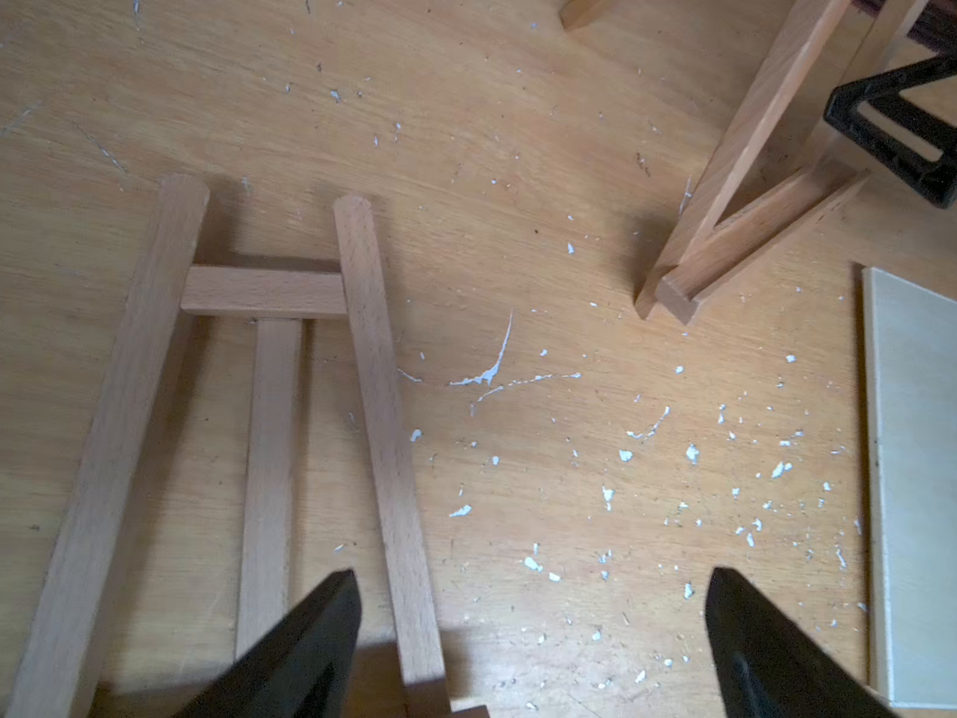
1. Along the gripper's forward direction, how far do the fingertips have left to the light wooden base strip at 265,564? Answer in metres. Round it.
0.06 metres
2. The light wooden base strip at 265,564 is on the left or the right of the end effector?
left
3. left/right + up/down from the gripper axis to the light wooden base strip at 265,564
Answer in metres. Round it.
0.11 metres left, then 0.07 metres down
